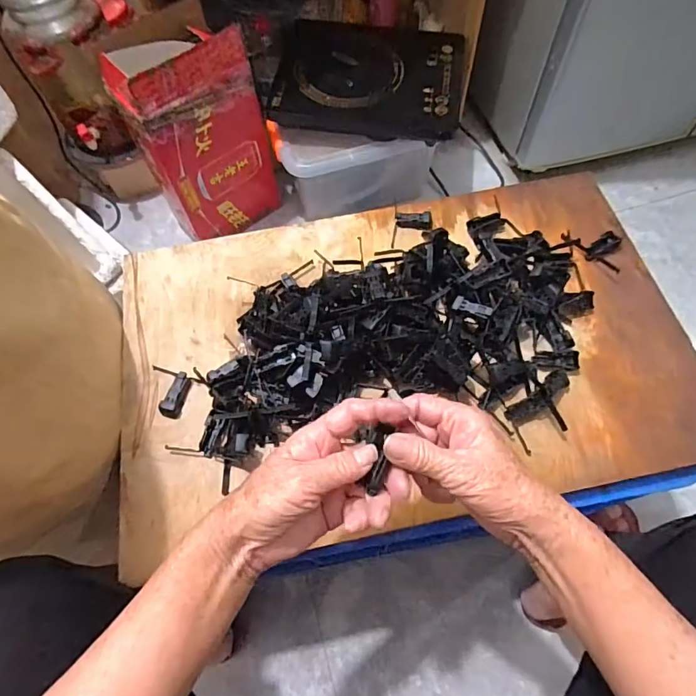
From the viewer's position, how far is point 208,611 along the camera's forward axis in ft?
0.950

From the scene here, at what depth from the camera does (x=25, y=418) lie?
1.177 feet

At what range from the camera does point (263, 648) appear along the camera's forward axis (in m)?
0.673

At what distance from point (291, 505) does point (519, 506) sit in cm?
14.5

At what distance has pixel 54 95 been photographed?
850 millimetres

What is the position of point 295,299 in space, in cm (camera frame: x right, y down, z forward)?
(-5.6, -5.2, 50.2)

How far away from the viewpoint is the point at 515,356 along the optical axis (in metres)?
0.512

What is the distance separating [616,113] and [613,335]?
64.6 cm

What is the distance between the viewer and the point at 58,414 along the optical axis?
1.308ft

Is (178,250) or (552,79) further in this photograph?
(552,79)

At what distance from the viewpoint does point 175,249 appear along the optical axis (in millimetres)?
607

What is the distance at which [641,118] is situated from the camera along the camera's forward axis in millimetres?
940

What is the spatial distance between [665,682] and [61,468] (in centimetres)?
47.0

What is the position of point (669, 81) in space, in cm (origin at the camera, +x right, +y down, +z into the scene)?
(61.0, -50.6, 88.4)

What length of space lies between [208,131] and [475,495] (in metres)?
0.743

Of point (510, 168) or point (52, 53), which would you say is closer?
point (52, 53)

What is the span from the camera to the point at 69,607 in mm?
347

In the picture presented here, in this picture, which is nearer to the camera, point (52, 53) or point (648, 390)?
point (648, 390)

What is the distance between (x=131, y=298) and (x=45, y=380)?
22.1 cm

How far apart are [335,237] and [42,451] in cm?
39.6

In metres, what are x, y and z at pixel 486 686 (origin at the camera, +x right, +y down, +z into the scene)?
(0.196, 0.477, 0.656)

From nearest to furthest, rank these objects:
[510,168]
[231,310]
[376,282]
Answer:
[376,282]
[231,310]
[510,168]

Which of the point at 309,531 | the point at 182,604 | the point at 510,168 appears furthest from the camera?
the point at 510,168
